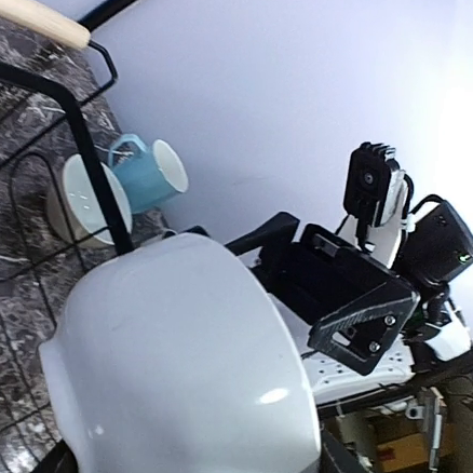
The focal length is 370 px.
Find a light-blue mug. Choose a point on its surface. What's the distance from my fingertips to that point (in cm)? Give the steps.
Where the fingertips would meet: pixel (196, 449), depth ≈ 9.2 cm
Light-blue mug: pixel (151, 176), depth ≈ 47.6 cm
Forward = object depth - fingertip depth = 47.6 - 9.2 = 38.4 cm
Right of the fingertips ≈ -4.9 cm
Down from the fingertips ≈ -15.4 cm
Distance = sqrt(forward^2 + right^2 + down^2) = sqrt(38.4^2 + (-4.9)^2 + (-15.4)^2) = 41.7 cm
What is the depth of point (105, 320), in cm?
8.0
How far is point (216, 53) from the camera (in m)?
0.640
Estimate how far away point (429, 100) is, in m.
0.540
